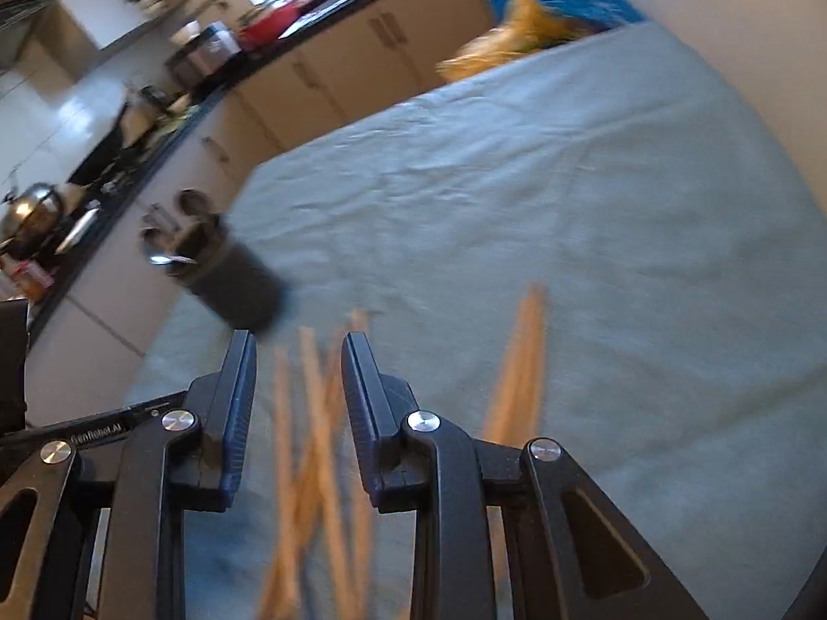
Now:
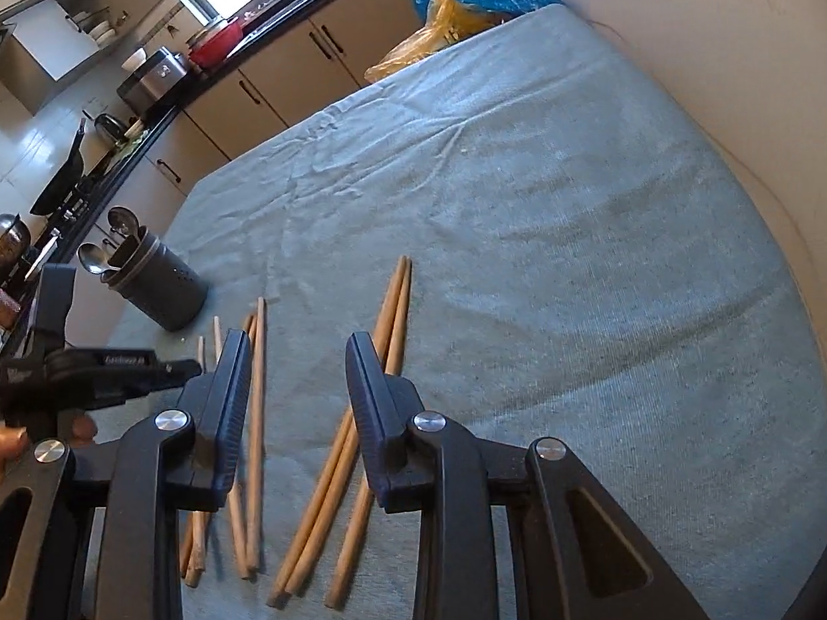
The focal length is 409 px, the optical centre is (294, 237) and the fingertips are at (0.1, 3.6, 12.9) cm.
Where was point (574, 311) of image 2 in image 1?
[711, 357]
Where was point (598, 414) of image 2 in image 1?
[724, 461]
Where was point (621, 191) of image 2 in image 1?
[745, 235]
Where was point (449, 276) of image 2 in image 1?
[586, 307]
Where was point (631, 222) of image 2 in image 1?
[754, 269]
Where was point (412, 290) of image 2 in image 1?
[548, 319]
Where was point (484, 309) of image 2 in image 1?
[625, 347]
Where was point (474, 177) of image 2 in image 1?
[600, 198]
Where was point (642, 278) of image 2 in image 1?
[766, 327]
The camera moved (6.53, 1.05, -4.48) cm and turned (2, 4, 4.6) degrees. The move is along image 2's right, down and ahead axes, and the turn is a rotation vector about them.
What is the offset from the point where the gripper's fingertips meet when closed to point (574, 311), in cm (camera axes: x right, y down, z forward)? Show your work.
Same point in image 1: (711, 357)
Lens distortion: too large to triangulate
Depth ≈ 18.0 cm
Right of the camera ≈ 15.1 cm
Down from the camera ≈ 4.0 cm
From the fingertips = (right, down, depth) - fingertips = (15.1, 4.0, 18.0) - (0.1, 3.6, 12.9) = (15.0, 0.4, 5.1) cm
Would closing now pinch that exact spot? no
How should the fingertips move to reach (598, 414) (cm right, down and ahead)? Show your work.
Same point in image 1: (724, 461)
Lens distortion: too large to triangulate
Depth ≈ 13.7 cm
Right of the camera ≈ 14.2 cm
Down from the camera ≈ 8.3 cm
From the fingertips = (right, down, depth) - fingertips = (14.2, 8.3, 13.7) - (0.1, 3.6, 12.9) = (14.1, 4.7, 0.8) cm
Would closing now pinch that exact spot? no
